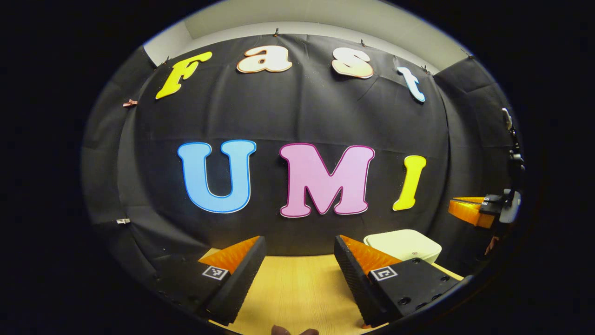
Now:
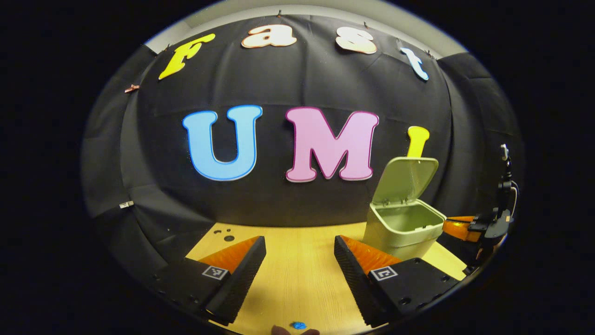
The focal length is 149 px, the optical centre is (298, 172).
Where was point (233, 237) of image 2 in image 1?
hidden
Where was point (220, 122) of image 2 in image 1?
[214, 155]
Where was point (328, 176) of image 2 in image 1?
[322, 211]
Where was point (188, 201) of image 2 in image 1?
[184, 227]
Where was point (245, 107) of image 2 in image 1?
[239, 141]
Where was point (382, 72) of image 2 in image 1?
[379, 100]
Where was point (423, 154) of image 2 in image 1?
[419, 183]
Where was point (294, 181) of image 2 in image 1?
[288, 216]
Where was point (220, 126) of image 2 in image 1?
[214, 159]
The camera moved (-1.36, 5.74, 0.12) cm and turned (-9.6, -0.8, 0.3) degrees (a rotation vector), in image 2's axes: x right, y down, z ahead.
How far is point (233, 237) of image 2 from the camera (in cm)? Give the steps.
Same point in image 1: hidden, so can't triangulate
Depth by eye ≈ 60.0 cm
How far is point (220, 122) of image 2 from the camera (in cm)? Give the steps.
Same point in image 1: (214, 155)
Lens distortion: too large to triangulate
Depth by eye ≈ 45.3 cm
